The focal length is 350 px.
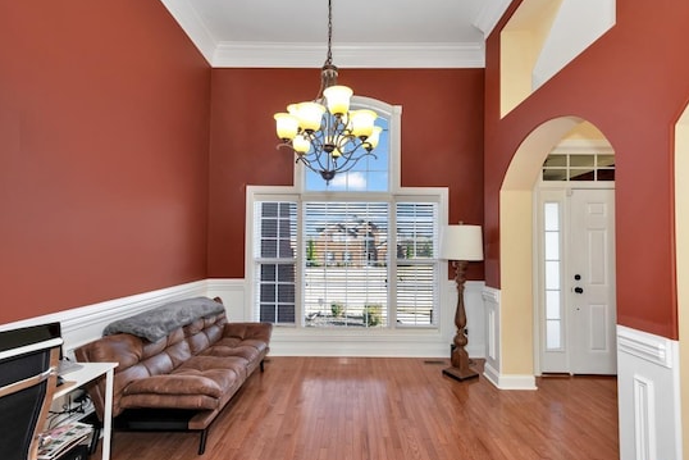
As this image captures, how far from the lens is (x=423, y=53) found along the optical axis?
4584 millimetres

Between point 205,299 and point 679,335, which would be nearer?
point 679,335

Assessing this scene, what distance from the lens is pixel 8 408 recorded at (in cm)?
126

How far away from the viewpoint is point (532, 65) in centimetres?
364

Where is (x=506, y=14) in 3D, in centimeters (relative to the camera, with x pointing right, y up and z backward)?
(166, 219, -354)

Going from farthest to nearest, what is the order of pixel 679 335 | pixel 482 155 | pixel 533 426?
1. pixel 482 155
2. pixel 533 426
3. pixel 679 335

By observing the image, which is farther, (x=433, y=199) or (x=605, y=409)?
(x=433, y=199)

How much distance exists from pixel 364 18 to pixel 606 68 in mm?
2758

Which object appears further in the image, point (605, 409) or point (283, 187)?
point (283, 187)

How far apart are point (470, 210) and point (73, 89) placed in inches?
160

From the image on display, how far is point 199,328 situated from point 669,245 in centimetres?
371

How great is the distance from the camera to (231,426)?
2.82m

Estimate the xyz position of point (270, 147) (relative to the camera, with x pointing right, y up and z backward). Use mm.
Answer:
(-946, 1065, -4700)

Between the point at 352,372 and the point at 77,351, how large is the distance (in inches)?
101

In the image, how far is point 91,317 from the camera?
260 cm

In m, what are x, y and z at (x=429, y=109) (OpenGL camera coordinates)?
(1.14, 1.58, -4.62)

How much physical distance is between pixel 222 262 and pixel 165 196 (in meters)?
1.29

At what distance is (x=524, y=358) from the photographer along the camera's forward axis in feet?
11.3

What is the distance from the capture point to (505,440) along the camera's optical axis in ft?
8.26

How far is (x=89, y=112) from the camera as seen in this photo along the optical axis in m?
2.61

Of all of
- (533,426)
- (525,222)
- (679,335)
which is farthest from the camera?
(525,222)

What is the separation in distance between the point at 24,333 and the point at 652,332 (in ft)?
10.6

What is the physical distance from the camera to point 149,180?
337 cm
